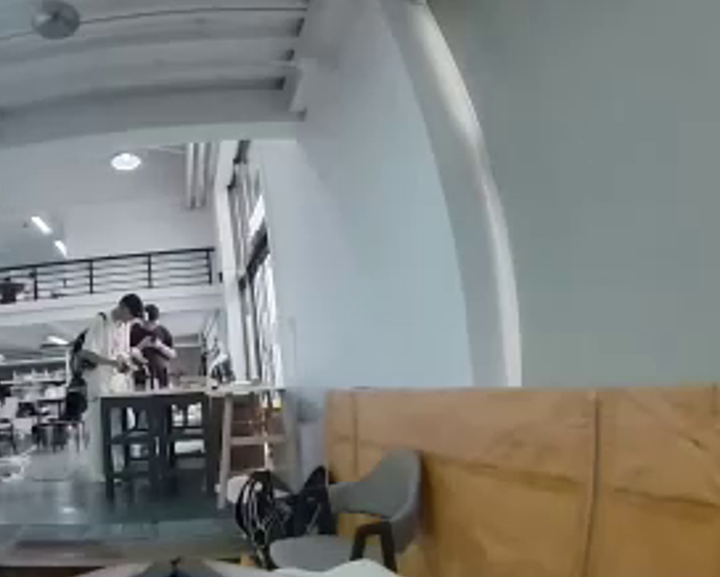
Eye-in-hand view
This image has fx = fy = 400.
How far do you reckon the spot at (226, 99) is from the spot at (366, 176)? In metres, please.
About 1.15 meters.
Looking at this photo, is the spot at (326, 337) or the spot at (382, 202) farther from where the picture was taken?
The spot at (326, 337) sits farther back.
Looking from the camera, how much further away is the spot at (226, 99) than the spot at (221, 522)? In metres, please.
That's about 0.45 meters.
Depth to the spot at (366, 176), please. In metres, please.
It's roughly 1.92 meters from the lens.
